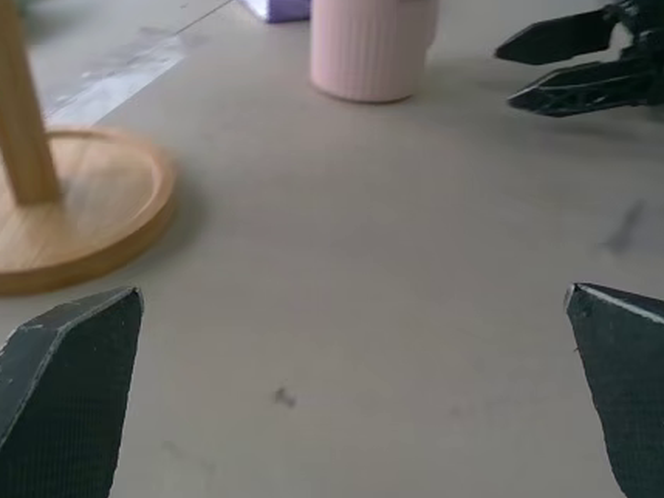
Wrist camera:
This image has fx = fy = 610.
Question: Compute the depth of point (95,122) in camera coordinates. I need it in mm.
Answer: 381 millimeters

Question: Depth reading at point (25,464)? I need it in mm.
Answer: 60 millimeters

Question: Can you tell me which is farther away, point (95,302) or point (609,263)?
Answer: point (609,263)

